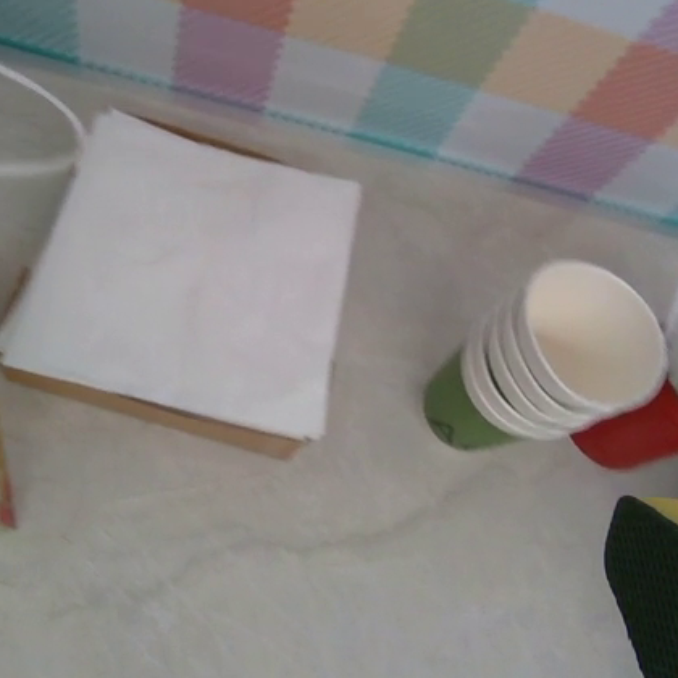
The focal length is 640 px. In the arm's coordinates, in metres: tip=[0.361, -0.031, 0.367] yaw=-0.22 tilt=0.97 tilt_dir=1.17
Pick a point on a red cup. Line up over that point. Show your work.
Red cup: at (657, 431)
Going straight down, the gripper lands at: (149, 610)
Error right in the image: about 0.333 m
Error up in the image: about 0.110 m
Image right, in the arm's axes = (cos(yaw), sin(yaw)) = (cos(-0.22), sin(-0.22)) = (0.976, -0.218)
Image up, in the arm's axes = (-sin(yaw), cos(yaw)) = (0.218, 0.976)
Move = error right * image right + error up * image up = 0.333 * (0.976, -0.218) + 0.110 * (0.218, 0.976) = (0.349, 0.035) m
Goal = tip + move = (0.361, -0.031) + (0.349, 0.035) = (0.710, 0.004) m
Length of the move = sqrt(0.349^2 + 0.035^2) = 0.351 m
Lined up to begin with (within 0.02 m)? 0.351 >= 0.02, so no
